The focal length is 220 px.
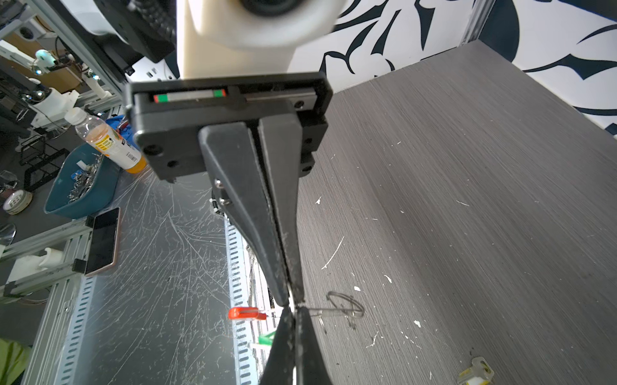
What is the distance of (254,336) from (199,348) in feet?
0.350

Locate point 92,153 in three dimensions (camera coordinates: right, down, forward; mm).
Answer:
(-642, -125, 689)

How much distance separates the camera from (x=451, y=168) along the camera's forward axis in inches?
18.73

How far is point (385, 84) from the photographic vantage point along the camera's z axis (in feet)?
2.111

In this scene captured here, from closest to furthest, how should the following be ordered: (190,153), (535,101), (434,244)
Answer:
(190,153) → (434,244) → (535,101)

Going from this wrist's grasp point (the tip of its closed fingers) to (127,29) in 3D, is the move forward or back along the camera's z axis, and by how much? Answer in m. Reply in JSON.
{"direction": "forward", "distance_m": 0.086}

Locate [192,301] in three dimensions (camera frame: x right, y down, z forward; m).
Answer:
(-0.211, 0.207, 0.448)

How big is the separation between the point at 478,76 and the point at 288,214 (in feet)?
2.516

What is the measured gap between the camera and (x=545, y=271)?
35.9 cm

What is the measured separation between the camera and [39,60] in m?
0.771

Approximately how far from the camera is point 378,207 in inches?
18.44

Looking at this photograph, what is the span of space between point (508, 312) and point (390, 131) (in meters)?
0.404

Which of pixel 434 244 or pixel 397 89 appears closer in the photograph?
pixel 434 244

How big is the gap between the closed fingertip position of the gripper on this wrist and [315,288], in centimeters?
34.6

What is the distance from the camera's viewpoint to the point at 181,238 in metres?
0.525

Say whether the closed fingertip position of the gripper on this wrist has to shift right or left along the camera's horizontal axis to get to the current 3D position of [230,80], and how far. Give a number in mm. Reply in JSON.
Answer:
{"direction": "left", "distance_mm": 29}

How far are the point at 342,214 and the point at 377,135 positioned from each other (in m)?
0.230

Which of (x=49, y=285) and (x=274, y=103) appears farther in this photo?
(x=49, y=285)

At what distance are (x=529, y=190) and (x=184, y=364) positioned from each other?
2.391ft

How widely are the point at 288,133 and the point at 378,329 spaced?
388mm

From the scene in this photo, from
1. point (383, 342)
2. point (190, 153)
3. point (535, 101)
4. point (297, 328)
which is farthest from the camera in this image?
point (535, 101)

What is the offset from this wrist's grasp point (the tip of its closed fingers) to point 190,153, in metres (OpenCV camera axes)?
(-0.048, -0.069, 0.008)

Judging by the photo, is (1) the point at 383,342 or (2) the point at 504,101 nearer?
(1) the point at 383,342

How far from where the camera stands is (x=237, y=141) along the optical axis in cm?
9.1

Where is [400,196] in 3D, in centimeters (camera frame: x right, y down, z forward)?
(23.1, 0.4, 47.0)

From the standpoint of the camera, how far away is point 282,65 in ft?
0.352

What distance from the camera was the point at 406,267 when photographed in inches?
15.83
